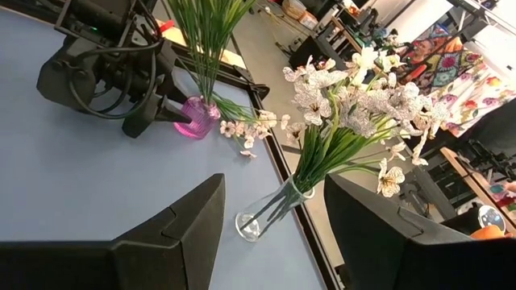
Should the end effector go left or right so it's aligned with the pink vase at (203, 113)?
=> left
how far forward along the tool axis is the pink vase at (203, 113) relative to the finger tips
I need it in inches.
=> 14.4 in
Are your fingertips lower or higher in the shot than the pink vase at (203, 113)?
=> lower
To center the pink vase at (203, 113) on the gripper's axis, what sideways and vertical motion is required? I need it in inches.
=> left: 4.2 in, down: 2.4 in
